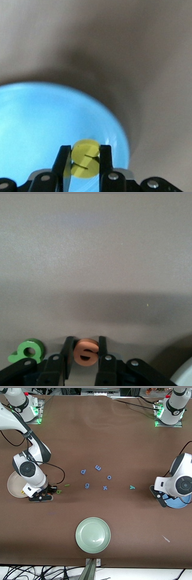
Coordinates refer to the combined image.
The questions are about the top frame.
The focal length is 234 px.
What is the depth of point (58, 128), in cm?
25.0
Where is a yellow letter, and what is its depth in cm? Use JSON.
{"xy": [84, 159], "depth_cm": 14.7}
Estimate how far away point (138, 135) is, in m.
0.274
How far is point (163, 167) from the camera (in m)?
0.298
